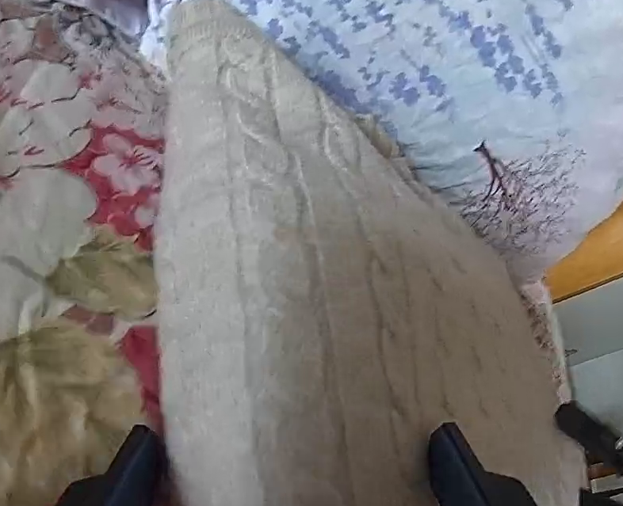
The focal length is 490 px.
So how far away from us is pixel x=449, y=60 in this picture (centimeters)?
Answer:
~19.6 centimeters
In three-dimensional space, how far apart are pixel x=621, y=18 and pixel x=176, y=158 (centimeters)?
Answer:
~24.9 centimeters
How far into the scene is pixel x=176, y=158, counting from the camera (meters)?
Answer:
~0.135 meters
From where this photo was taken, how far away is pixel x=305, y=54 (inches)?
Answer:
~7.1 inches
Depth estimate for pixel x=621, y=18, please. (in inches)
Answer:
~8.3 inches
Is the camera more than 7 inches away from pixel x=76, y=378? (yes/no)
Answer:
no
